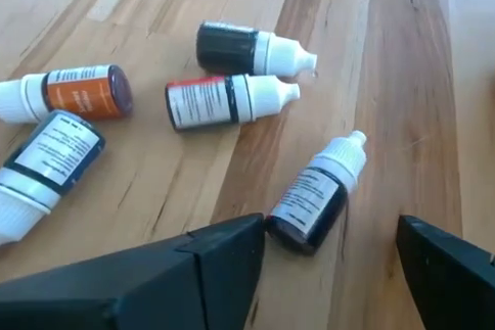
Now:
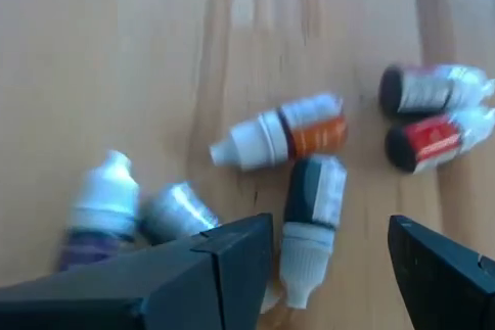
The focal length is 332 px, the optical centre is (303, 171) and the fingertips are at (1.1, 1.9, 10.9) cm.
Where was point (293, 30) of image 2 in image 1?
[142, 25]
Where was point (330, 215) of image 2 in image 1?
[37, 163]
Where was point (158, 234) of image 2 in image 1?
out of view
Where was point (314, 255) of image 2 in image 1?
out of view
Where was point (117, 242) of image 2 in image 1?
out of view
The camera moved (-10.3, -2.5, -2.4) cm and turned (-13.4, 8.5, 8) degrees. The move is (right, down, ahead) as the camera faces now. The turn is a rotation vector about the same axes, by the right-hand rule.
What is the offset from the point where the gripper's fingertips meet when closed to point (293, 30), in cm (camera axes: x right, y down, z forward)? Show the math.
In image 1: (142, 25)
Lens distortion: small
With the camera's turn undone = (142, 25) rotated by (13.4, -8.5, -8) degrees = (14, -67)
Disparity in x = 14 − 293 = -279 px
Pixels from centre = 14 − 303 = -289 px
Depth = (focal length × move right − pixels from centre × move ahead) ÷ disparity = (332 × (-10.3) − (-289) × (-2.4)) ÷ (-279) = (-3419.6 − 693.6) ÷ (-279) = -4113.2 ÷ (-279) = 14.7 cm
Right of the camera = (x − centre x) × depth ÷ focal length = (293 − 303) × 14.7 ÷ 332 = -0.4 cm
Down from the camera = (y − centre y) × depth ÷ focal length = (30 − 171) × 14.7 ÷ 332 = -6.2 cm
Offset = (right, down, depth) − fingertips = (-0.4, -6.2, 14.7) − (1.1, 1.9, 10.9) = (-1.5, -8.1, 3.8) cm
Is that point where the fingertips would close? no
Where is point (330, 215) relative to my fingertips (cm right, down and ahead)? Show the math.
In image 1: (37, 163)
Lens distortion: small
With the camera's turn undone = (37, 163) rotated by (13.4, -8.5, -8) degrees = (-67, 125)
Disparity in x = -67 − 330 = -397 px
Pixels from centre = -67 − 303 = -370 px
Depth = (focal length × move right − pixels from centre × move ahead) ÷ disparity = (332 × (-10.3) − (-370) × (-2.4)) ÷ (-397) = (-3419.6 − 888) ÷ (-397) = -4307.6 ÷ (-397) = 10.9 cm
Right of the camera = (x − centre x) × depth ÷ focal length = (330 − 303) × 10.9 ÷ 332 = 0.9 cm
Down from the camera = (y − centre y) × depth ÷ focal length = (215 − 171) × 10.9 ÷ 332 = 1.4 cm
Offset = (right, down, depth) − fingertips = (0.9, 1.4, 10.9) − (1.1, 1.9, 10.9) = (-0.2, -0.5, 0.0) cm
Is that point where the fingertips would close? yes
